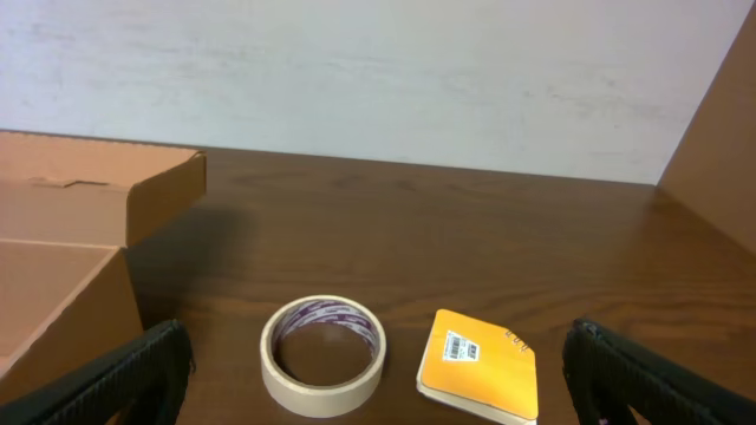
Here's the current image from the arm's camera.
Which lies at a greater distance from the gripper's fingertips, the yellow notepad located at (476,373) or the tape roll located at (311,400)?
yellow notepad

Is the box located at (56,172) currently to the right of your hand? Return a boolean.
false

If the box located at (56,172) is your reference, is the yellow notepad located at (476,373) up or down in this image?
down

